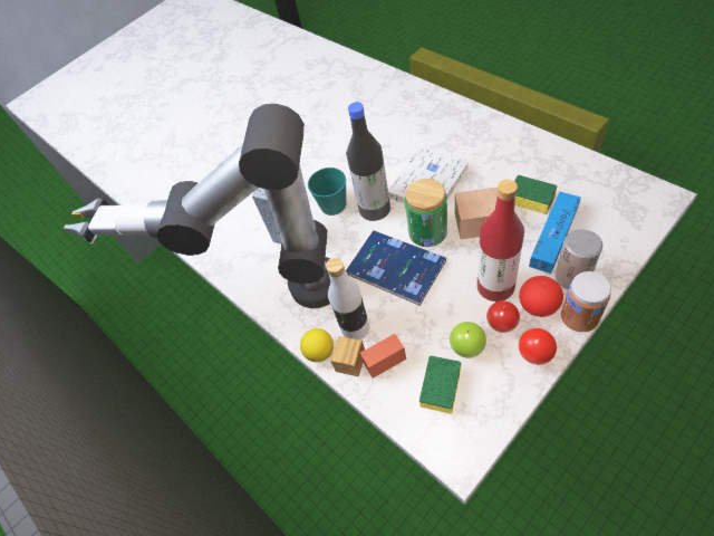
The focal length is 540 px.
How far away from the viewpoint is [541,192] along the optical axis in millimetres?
1176

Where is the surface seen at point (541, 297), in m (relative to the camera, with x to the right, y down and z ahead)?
(0.341, 0.054, 1.003)

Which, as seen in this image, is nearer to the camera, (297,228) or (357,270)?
(297,228)

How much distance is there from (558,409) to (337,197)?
117.5 cm

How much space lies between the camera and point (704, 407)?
1803mm

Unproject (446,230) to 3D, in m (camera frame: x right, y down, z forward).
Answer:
(0.196, -0.082, 1.179)

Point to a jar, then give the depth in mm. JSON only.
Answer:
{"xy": [426, 212], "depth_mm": 1089}

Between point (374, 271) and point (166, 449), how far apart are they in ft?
2.020

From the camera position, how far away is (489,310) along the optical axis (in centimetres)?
103.1

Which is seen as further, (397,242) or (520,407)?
(397,242)

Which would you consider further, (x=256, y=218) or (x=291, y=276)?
(x=256, y=218)

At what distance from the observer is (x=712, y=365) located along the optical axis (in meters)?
1.873

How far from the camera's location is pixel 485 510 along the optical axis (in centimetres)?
172.4

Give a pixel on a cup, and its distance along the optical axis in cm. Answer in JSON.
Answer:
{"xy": [328, 185], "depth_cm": 128.9}

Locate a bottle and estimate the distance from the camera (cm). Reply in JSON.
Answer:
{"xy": [367, 168], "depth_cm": 110.9}

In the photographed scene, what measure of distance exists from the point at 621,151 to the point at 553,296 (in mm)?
1772

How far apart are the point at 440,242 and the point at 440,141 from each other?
0.323m

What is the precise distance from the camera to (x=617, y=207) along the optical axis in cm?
117.2

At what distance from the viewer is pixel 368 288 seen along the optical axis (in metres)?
1.151

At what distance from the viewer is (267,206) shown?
44.66 inches
